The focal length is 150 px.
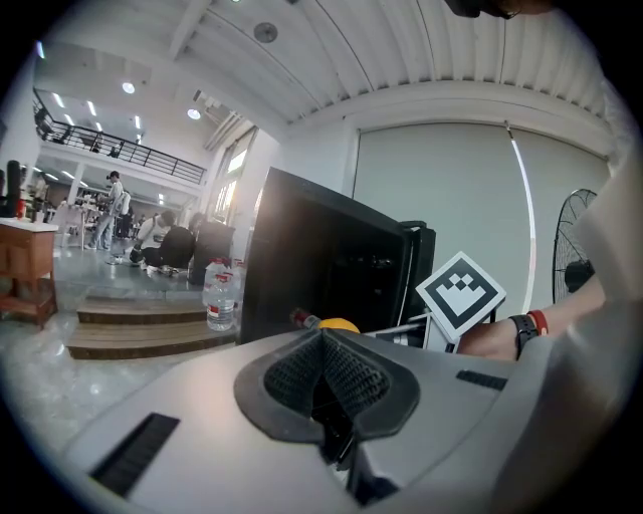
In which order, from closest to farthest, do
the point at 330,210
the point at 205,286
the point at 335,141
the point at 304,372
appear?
1. the point at 304,372
2. the point at 330,210
3. the point at 205,286
4. the point at 335,141

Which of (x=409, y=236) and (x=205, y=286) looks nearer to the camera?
(x=409, y=236)

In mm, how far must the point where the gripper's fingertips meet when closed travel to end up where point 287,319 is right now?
521

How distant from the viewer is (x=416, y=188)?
1.302 metres

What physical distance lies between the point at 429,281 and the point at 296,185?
227 millimetres

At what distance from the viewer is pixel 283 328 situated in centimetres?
55.7

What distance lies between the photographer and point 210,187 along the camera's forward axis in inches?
181.27

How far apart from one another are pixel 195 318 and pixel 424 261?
6.172ft

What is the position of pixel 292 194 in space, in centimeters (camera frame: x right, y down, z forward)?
(-4.6, -9.8, 23.0)

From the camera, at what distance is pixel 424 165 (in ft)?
4.137

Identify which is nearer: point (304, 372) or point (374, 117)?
point (304, 372)

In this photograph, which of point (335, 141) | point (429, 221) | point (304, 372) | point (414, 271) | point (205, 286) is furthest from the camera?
point (335, 141)

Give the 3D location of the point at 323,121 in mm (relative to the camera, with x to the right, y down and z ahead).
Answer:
(20, -1956, 1789)

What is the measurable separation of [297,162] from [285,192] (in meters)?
2.144

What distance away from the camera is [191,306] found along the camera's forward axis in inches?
51.19

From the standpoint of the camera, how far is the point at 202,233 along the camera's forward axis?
1.747 metres

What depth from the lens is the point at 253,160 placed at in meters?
2.726

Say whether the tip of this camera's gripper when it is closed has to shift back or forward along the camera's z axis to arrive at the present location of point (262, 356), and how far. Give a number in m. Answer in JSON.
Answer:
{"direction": "back", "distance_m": 0.041}

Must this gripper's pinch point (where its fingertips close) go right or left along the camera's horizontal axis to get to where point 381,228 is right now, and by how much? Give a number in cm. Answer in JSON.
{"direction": "right", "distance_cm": 13.1}

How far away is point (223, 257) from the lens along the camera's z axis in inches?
80.96

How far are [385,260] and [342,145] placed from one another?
1.795 meters

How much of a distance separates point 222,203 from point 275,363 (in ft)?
16.569

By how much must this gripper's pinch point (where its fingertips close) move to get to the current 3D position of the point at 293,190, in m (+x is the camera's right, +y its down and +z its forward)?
(-0.052, -0.159, 0.120)

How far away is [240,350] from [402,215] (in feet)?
5.283

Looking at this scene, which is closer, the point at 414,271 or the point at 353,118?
the point at 414,271

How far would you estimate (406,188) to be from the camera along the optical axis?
4.459 feet

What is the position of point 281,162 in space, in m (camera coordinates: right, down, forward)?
(-0.637, -1.503, 2.163)
